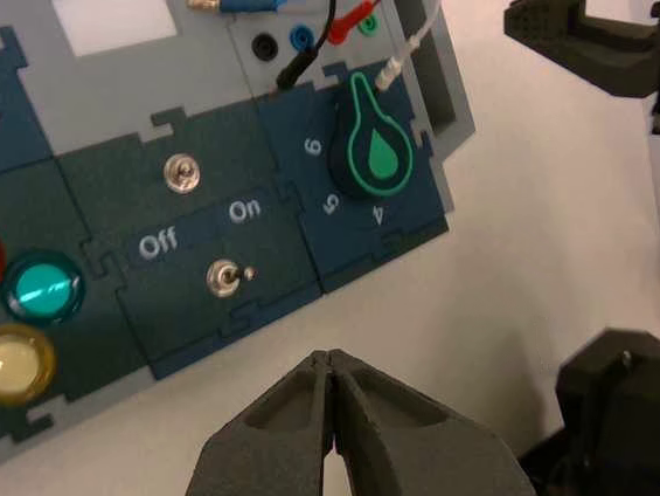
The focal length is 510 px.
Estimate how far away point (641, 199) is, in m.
0.570
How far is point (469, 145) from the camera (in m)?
0.440
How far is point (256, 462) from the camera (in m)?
0.079
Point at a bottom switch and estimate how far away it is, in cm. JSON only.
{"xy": [223, 277], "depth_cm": 24.8}
